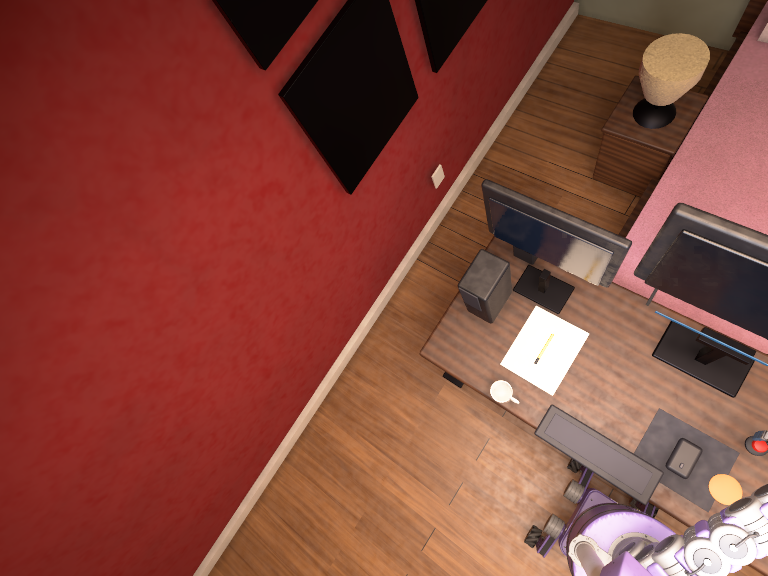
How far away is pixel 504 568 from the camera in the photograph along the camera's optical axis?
7.777ft

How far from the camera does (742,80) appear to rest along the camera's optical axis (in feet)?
7.585

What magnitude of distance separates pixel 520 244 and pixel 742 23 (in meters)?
2.290

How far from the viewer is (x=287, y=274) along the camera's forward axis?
6.694 ft

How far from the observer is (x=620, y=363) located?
184.6cm

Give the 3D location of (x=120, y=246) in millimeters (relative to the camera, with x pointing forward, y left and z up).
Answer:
(1324, 751, 118)

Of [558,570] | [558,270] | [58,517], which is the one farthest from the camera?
[558,570]

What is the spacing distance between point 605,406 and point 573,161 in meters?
1.743

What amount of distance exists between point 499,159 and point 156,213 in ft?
7.714

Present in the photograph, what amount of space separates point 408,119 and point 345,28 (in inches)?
28.35

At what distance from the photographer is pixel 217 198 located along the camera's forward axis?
1.524 m

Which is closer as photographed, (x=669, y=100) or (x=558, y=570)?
(x=669, y=100)

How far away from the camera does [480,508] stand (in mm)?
2486

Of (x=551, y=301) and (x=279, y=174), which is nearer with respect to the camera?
(x=279, y=174)

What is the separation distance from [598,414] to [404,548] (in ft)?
4.516

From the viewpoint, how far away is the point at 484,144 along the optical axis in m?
3.073

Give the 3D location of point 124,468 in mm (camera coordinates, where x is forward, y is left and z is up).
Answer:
(1787, 999, -695)

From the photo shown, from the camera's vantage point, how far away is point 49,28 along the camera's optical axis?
3.141 feet

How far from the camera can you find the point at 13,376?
125.2 cm

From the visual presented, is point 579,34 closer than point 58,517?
No

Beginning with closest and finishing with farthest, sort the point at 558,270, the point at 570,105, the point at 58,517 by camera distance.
the point at 58,517 → the point at 558,270 → the point at 570,105

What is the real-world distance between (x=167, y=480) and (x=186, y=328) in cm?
82.3

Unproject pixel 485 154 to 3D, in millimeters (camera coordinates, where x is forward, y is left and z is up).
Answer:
(3150, -689, 906)
